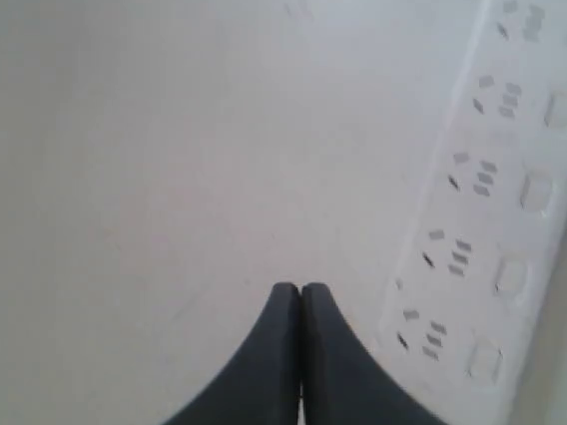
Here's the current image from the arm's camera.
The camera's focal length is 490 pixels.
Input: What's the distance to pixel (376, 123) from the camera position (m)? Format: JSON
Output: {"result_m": 0.311}
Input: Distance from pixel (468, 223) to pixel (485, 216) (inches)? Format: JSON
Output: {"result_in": 0.4}
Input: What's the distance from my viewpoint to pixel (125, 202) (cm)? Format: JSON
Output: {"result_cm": 37.9}
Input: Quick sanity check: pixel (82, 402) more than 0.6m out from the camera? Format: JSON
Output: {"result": false}
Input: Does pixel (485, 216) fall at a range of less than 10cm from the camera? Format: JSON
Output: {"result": false}
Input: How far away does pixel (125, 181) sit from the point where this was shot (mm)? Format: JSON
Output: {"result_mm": 383}
